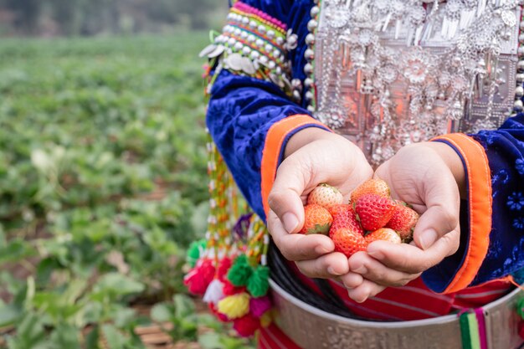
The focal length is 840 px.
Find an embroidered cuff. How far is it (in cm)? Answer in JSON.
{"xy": [473, 220], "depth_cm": 69.2}
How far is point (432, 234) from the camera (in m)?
0.631
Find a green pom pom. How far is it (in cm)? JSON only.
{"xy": [259, 282], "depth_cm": 83.4}
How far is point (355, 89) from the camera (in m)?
0.800
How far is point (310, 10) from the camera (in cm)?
79.8
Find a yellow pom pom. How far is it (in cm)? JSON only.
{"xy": [234, 305], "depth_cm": 87.6}
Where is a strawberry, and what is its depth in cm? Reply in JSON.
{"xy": [347, 233], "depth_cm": 67.5}
